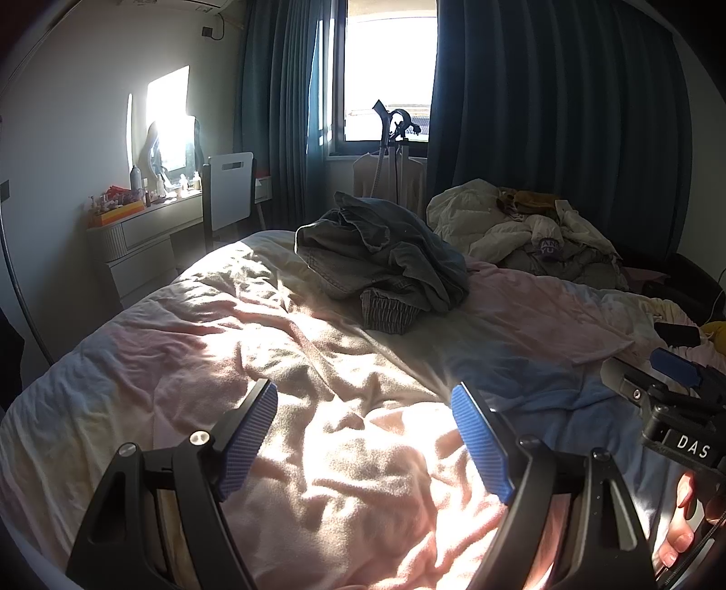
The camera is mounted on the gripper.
Input: Find the depth of the spot at (195, 252). Answer in a sentence.
Output: The camera is 120.2 centimetres from the spot at (195, 252).
Input: Find the depth of the spot at (178, 302). Answer in a sentence.
Output: The camera is 38.9 centimetres from the spot at (178, 302).
Input: Find the depth of the spot at (290, 225). Answer in a sentence.
Output: The camera is 167.0 centimetres from the spot at (290, 225).
Input: Find the depth of the spot at (230, 340). Answer in a sentence.
Output: The camera is 33.5 centimetres from the spot at (230, 340).
Input: Find the depth of the spot at (158, 192). Answer in a sentence.
Output: The camera is 104.8 centimetres from the spot at (158, 192).
Input: Find the depth of the spot at (559, 283). Answer in a sentence.
Output: The camera is 48.6 centimetres from the spot at (559, 283).
Input: Distance of the spot at (538, 176) from the lens? Tell me briefly.
Output: Close to 112.3 centimetres.
